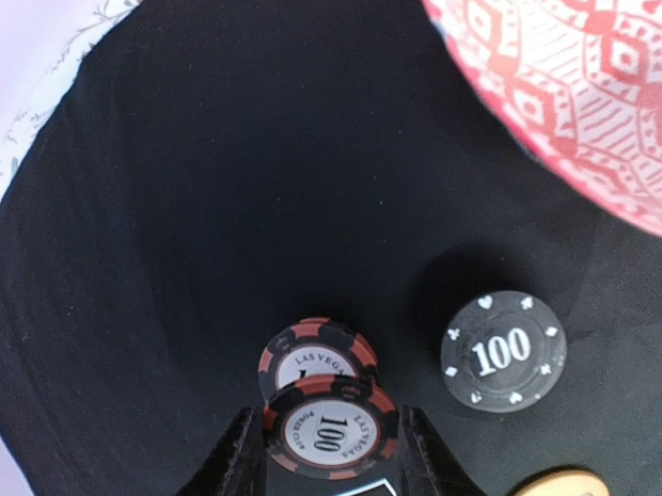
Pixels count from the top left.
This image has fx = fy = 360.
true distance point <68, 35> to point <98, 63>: 5 centimeters
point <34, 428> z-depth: 19 centimeters
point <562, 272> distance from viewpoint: 10 centimeters
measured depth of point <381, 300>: 12 centimeters
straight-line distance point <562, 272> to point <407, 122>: 7 centimeters
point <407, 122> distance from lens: 11 centimeters
